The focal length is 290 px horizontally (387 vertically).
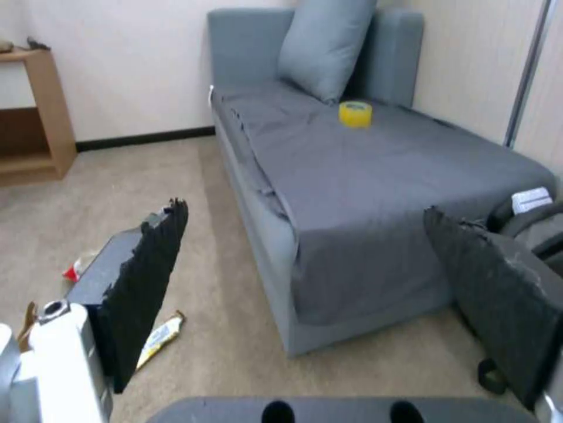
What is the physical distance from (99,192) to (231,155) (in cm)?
75.1

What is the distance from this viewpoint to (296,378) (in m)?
0.691

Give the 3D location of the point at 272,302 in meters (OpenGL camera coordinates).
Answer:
(-0.026, -0.187, -0.788)

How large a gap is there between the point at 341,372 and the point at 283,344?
5.99 inches

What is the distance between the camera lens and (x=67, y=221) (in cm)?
116.4

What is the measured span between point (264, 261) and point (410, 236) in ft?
1.241

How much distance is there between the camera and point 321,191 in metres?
0.645

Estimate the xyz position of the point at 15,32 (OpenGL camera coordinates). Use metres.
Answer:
(-1.366, 0.687, -1.458)

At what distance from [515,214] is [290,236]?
53.8 centimetres

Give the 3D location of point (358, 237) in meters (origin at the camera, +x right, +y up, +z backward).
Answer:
(0.152, -0.039, -0.572)

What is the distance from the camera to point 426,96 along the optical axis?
45.63 inches

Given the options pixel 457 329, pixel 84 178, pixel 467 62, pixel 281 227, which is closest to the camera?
pixel 281 227

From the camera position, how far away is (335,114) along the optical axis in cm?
110.9

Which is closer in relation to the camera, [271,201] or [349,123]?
[271,201]

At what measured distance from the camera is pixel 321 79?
123.9 cm

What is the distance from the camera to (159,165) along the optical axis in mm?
1572

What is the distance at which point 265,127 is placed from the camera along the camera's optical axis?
96.2cm

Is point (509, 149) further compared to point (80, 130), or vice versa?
point (80, 130)

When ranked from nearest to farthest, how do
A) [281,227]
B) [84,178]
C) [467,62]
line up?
[281,227] < [467,62] < [84,178]

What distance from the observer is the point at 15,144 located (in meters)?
1.512

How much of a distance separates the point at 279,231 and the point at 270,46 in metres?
1.361

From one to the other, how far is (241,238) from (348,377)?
1.848ft

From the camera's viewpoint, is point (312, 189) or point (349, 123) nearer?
point (312, 189)
